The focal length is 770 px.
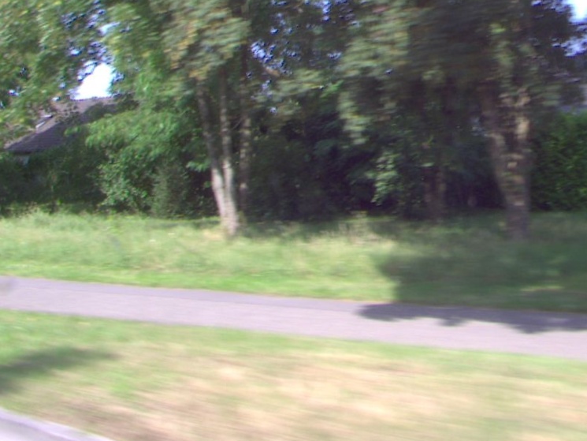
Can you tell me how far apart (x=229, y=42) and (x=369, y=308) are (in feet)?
13.8

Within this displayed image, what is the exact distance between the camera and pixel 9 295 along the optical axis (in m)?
10.9

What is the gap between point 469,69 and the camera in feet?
27.7

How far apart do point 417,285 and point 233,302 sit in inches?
94.3

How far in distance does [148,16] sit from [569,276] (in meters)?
7.76

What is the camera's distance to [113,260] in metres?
13.8

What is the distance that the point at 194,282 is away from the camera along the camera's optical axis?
11.3 metres

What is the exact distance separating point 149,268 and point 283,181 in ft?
32.1

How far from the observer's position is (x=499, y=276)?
33.0 feet

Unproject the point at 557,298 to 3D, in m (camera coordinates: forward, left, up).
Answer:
(8.76, -3.07, -0.88)

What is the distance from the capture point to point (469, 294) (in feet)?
30.6

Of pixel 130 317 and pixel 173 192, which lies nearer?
pixel 130 317

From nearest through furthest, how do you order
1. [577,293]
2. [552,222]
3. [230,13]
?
1. [577,293]
2. [230,13]
3. [552,222]

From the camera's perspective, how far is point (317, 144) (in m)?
26.3

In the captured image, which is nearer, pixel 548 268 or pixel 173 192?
pixel 548 268

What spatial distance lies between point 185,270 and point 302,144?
15.0 meters

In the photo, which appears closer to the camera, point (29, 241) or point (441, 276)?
point (441, 276)

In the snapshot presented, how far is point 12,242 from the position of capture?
15.7 meters

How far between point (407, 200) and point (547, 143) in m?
4.91

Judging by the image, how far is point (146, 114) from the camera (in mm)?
24571

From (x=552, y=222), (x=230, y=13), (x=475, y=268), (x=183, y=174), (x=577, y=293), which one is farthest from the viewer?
(x=183, y=174)

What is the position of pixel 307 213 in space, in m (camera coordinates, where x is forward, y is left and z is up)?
(23.77, -0.48, 0.21)

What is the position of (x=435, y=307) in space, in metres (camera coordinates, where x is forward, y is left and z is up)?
(8.84, -1.65, -0.96)
